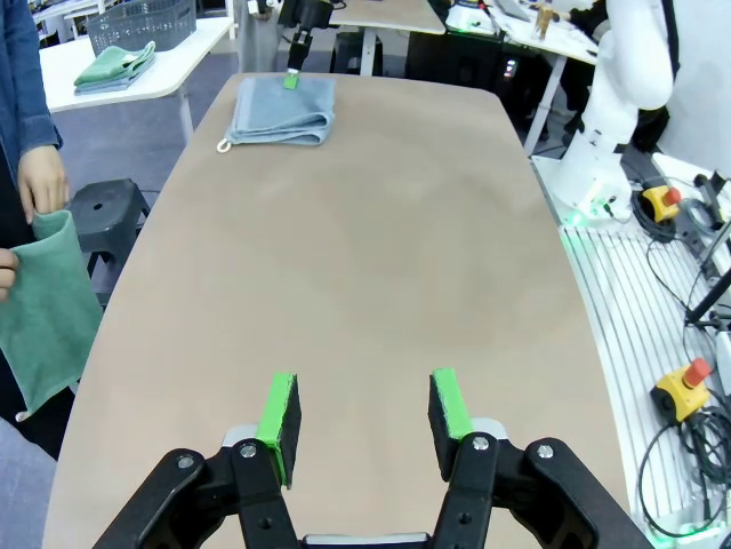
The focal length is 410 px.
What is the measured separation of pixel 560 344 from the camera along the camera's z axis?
453mm

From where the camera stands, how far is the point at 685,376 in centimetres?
50.7

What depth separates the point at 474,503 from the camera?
0.078 m

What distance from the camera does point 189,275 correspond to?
1.556 ft

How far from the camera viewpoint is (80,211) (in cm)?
118.2

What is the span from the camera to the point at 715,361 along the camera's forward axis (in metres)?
0.610

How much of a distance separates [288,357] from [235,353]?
0.184ft

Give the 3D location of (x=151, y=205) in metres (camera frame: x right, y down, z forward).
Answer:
(-1.037, -0.375, 1.823)

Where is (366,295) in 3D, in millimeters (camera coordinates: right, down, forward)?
(3, 16, 476)

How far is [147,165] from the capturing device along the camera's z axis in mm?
2018

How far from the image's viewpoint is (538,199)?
2.026 feet

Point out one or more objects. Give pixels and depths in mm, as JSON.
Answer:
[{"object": "side table", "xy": [171, 69], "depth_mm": 875}, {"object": "basket", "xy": [143, 21], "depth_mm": 872}]

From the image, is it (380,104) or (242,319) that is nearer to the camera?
(242,319)

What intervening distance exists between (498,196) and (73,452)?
0.658 m

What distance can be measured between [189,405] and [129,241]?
1088 millimetres

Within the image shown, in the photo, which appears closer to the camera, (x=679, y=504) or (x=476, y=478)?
(x=476, y=478)

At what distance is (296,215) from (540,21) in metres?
1.663

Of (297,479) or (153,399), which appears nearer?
(297,479)
